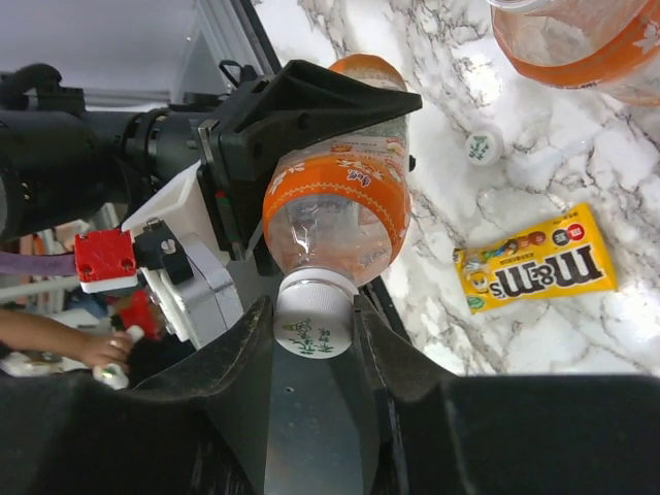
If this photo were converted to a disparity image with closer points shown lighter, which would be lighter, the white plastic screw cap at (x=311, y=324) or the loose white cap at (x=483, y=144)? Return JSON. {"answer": "the white plastic screw cap"}
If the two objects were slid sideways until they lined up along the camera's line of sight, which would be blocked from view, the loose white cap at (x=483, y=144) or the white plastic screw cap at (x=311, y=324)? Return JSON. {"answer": "the loose white cap"}
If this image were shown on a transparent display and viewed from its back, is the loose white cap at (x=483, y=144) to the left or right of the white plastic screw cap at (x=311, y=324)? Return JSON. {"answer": "left"}
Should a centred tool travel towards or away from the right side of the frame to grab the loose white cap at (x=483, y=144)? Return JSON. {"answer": "towards"}
